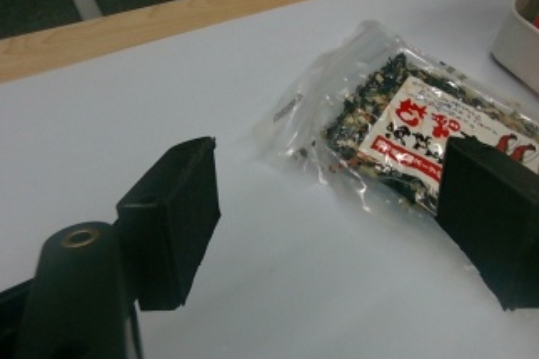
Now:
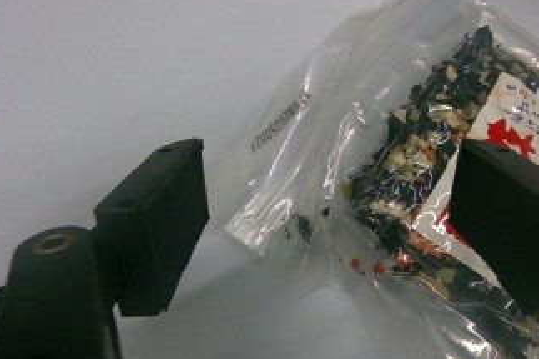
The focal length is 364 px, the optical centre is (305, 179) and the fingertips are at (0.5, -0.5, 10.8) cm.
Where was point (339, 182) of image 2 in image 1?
[319, 130]
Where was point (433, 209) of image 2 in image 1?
[369, 141]
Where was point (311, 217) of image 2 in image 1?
[306, 147]
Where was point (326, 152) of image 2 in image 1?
[312, 119]
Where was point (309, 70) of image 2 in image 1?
[300, 84]
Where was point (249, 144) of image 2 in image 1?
[272, 118]
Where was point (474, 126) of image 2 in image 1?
[391, 102]
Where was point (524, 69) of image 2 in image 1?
[424, 74]
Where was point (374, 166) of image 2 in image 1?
[337, 123]
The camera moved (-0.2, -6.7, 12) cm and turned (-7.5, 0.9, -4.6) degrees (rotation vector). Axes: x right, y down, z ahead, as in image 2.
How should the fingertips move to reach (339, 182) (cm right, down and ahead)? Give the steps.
Match in image 1: (319, 130)
Lens distortion: small
Without the rotation = (319, 130) rotated by (7.5, -0.9, 4.6) degrees = (320, 82)
Parallax in y = 82 - 182 = -100 px
Pixels from centre = 82 - 179 = -97 px
Depth = (focal length · move down - pixels from centre · move ahead) / parallax = (364 · (-6.7) - (-97) · 12) / (-100) = (-2438.8 - (-1164)) / (-100) = -1274.8 / (-100) = 12.7 cm
Right of the camera = (x - centre x) · depth / focal length = (339 - 305) · 12.7 / 364 = 1.2 cm
Down from the camera = (y - centre y) · depth / focal length = (182 - 179) · 12.7 / 364 = 0.1 cm
Offset = (right, down, depth) - fingertips = (1.2, 0.1, 12.7) - (0.5, -0.5, 10.8) = (0.7, 0.6, 1.9) cm
Between the fingers? no
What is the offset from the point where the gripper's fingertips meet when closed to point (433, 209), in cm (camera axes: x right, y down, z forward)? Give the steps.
Match in image 1: (369, 141)
Lens distortion: small
Without the rotation = (369, 141) rotated by (7.5, -0.9, 4.6) degrees = (369, 97)
Parallax in y = 97 - 209 = -112 px
Pixels from centre = 97 - 179 = -82 px
Depth = (focal length · move down - pixels from centre · move ahead) / parallax = (364 · (-6.7) - (-82) · 12) / (-112) = (-2438.8 - (-984)) / (-112) = -1454.8 / (-112) = 13.0 cm
Right of the camera = (x - centre x) · depth / focal length = (433 - 305) · 13.0 / 364 = 4.6 cm
Down from the camera = (y - centre y) · depth / focal length = (209 - 179) · 13.0 / 364 = 1.1 cm
Offset = (right, down, depth) - fingertips = (4.6, 1.1, 13.0) - (0.5, -0.5, 10.8) = (4.1, 1.6, 2.2) cm
Between the fingers? no
